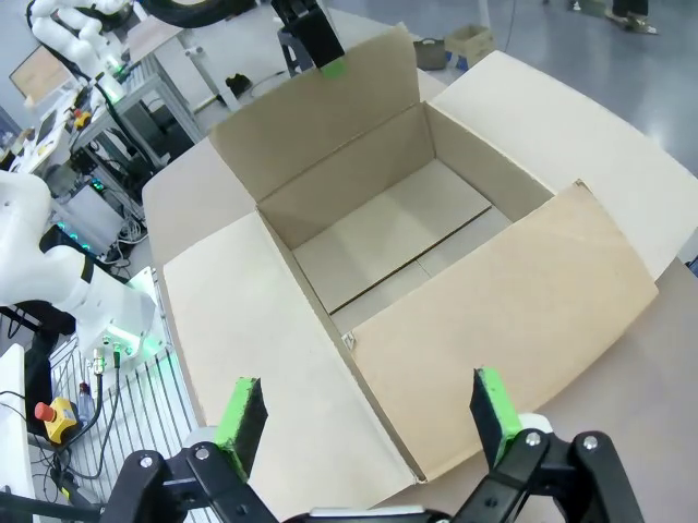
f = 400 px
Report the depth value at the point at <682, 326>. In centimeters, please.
28.3
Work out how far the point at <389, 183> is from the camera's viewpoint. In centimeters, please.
53.6
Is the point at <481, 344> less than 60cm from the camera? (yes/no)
yes
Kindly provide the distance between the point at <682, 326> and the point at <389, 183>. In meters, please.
0.407
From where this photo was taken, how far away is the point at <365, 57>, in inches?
15.3
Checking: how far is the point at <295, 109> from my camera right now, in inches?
15.8
